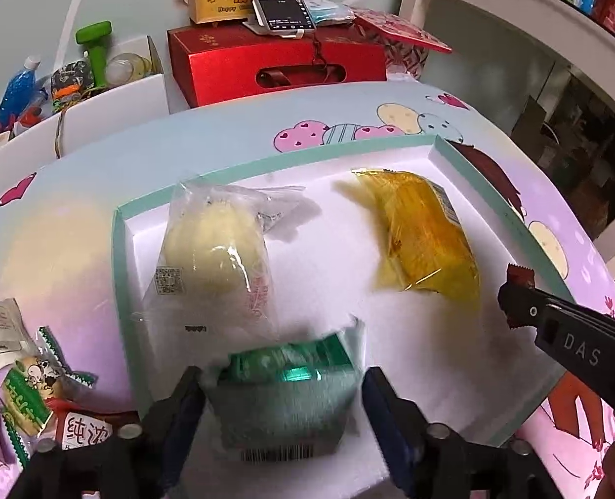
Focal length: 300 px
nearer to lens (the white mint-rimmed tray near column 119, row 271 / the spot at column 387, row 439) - the spot at column 387, row 439
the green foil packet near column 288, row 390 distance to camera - 8.9 cm
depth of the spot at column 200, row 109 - 31.7 cm
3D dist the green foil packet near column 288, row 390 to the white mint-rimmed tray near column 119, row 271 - 13.2 cm
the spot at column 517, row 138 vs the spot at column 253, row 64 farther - the spot at column 517, row 138
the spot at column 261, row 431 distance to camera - 9.3 cm
